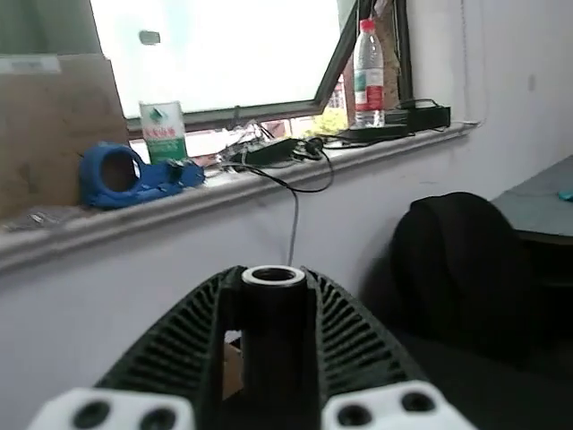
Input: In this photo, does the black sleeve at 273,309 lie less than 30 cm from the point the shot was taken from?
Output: yes
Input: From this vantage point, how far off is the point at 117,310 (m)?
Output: about 0.579 m
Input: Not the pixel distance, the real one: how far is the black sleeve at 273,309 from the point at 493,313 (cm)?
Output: about 90.5 cm
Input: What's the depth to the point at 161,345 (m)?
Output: about 0.093 m
